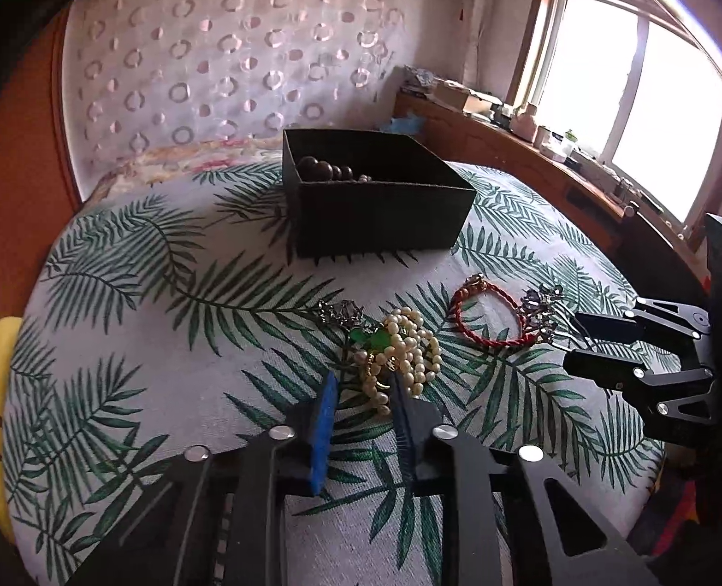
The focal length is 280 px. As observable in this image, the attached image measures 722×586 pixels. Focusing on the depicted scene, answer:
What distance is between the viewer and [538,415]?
130 mm

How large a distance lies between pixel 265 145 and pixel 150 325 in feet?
4.052

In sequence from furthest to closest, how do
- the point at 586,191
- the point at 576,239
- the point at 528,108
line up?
the point at 528,108 > the point at 586,191 > the point at 576,239

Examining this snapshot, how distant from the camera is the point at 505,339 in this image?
6.56 inches

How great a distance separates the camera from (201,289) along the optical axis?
157 millimetres

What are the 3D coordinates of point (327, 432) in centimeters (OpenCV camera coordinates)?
(-1.1, 4.6, 8.5)

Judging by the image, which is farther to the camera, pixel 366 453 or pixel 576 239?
pixel 576 239

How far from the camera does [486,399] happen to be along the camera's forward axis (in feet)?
0.443

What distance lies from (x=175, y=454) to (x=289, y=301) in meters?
0.106

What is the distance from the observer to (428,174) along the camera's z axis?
234mm

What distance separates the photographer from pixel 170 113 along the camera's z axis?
1255 mm

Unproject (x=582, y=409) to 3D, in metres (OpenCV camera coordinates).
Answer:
(0.148, 0.076, 0.134)

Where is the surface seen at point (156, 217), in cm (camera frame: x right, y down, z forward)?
(-18.5, -7.1, 20.3)

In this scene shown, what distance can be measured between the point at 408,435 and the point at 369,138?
0.261m

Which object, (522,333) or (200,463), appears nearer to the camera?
(200,463)

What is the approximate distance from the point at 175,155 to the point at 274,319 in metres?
1.283

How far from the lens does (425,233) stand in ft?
0.664

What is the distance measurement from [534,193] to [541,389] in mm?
383

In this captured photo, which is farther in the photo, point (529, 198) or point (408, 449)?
point (529, 198)

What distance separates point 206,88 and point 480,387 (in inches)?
81.54

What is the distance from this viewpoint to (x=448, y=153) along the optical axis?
1.579m

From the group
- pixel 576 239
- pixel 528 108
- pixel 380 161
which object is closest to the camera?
pixel 380 161

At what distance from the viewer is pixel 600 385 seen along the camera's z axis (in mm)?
109
